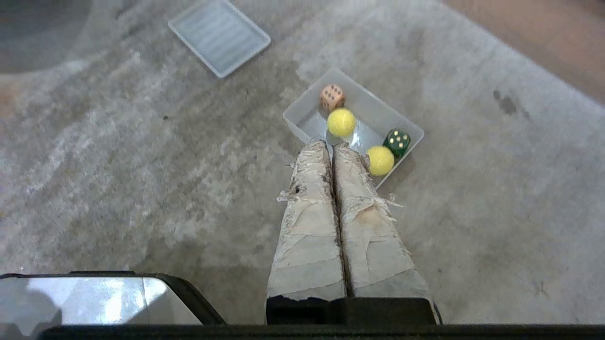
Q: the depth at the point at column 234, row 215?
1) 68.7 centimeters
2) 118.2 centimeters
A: 1) 68.7 centimeters
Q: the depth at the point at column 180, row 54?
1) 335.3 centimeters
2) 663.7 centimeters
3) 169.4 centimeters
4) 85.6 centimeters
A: 4) 85.6 centimeters
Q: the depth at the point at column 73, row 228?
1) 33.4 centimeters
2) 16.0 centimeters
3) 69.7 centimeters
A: 3) 69.7 centimeters
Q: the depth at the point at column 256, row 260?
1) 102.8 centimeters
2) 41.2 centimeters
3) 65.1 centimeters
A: 3) 65.1 centimeters
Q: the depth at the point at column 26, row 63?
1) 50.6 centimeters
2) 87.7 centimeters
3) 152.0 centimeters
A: 2) 87.7 centimeters
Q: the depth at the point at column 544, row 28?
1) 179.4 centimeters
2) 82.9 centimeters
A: 2) 82.9 centimeters
